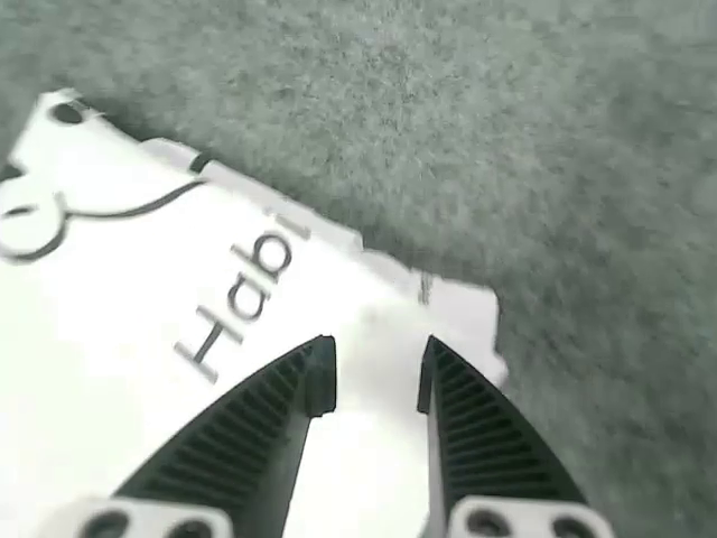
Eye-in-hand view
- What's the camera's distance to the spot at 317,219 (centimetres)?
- The spot at 317,219 has a depth from the camera of 17.9cm.
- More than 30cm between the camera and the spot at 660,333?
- No.
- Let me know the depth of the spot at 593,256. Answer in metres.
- The distance between the lens and the spot at 593,256 is 0.182m.
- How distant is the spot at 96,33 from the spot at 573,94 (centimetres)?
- The distance from the spot at 573,94 to the spot at 96,33 is 17.3cm.
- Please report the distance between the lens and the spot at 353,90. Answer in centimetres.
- The depth of the spot at 353,90 is 18.2cm.
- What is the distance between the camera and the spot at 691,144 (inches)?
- The z-distance from the camera to the spot at 691,144 is 7.3in.
